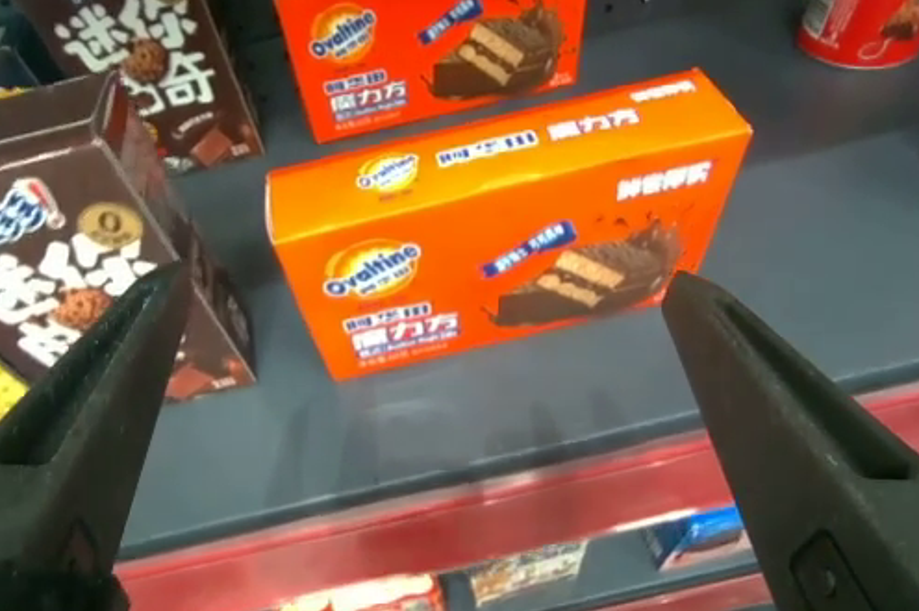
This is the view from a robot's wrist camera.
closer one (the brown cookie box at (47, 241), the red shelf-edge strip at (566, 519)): brown cookie box
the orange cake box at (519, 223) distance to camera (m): 0.232
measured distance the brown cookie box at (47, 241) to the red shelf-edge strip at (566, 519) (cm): 23.3
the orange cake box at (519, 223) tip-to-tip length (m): 0.175
